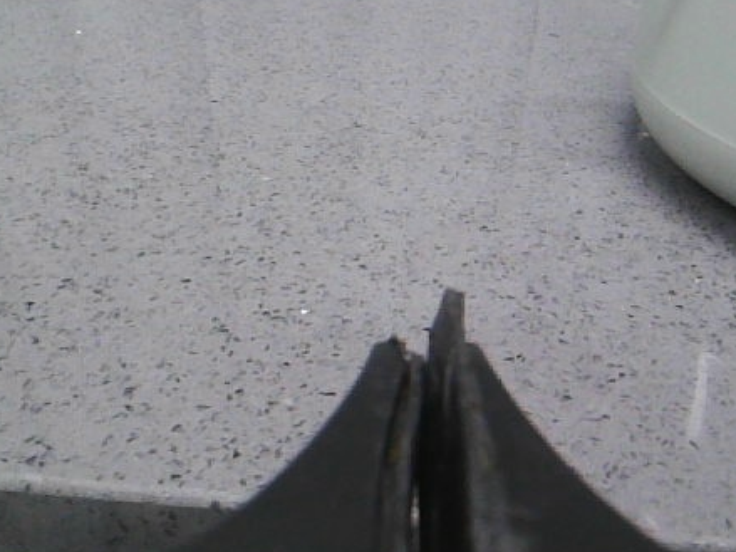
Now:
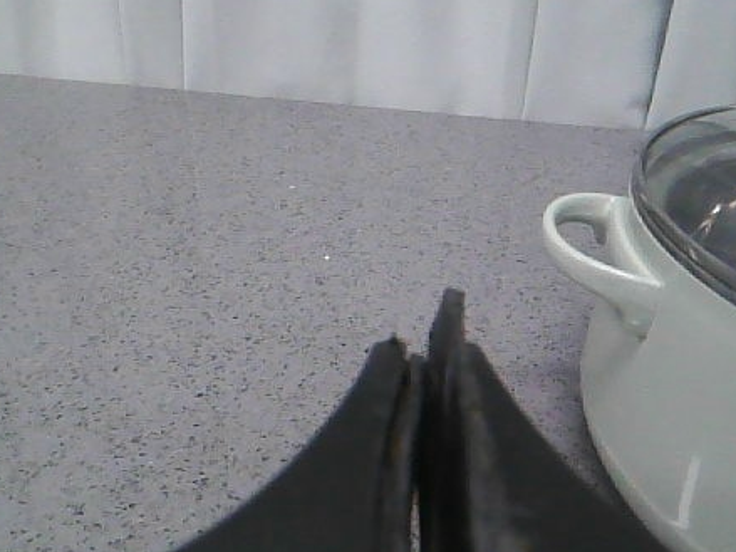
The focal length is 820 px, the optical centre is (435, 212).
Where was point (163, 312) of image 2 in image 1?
[173, 50]
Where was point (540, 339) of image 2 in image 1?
[579, 83]
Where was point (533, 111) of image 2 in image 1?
out of view
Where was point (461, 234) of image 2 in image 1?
[489, 15]
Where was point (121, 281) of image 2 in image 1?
[128, 29]
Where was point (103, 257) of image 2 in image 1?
[108, 13]
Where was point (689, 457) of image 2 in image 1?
out of view
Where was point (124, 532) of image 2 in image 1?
[136, 186]
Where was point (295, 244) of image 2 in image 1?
[313, 14]
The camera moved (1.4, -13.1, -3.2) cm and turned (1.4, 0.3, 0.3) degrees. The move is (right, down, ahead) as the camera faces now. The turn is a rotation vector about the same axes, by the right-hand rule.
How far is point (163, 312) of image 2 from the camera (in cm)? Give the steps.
Same point in image 1: (173, 50)
Lens distortion: small
Corrected for the turn = (173, 50) rotated by (-1.4, -0.3, -0.3) degrees = (169, 72)
Disparity in y = 72 − 312 = -240 px
Pixels from centre = 72 − 212 = -140 px
Depth = (focal length × move down − pixels from centre × move ahead) / disparity = (820 × (-13.1) − (-140) × (-3.2)) / (-240) = (-10742 − 448) / (-240) = -11190 / (-240) = 46.6 cm
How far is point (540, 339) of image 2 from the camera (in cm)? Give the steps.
Same point in image 1: (579, 83)
Lens distortion: small
Corrected for the turn = (579, 83) rotated by (-1.4, -0.3, -0.3) degrees = (573, 103)
Disparity in y = 103 − 339 = -236 px
Pixels from centre = 103 − 212 = -109 px
Depth = (focal length × move down − pixels from centre × move ahead) / disparity = (820 × (-13.1) − (-109) × (-3.2)) / (-236) = (-10742 − 348.8) / (-236) = -11090.8 / (-236) = 47.0 cm
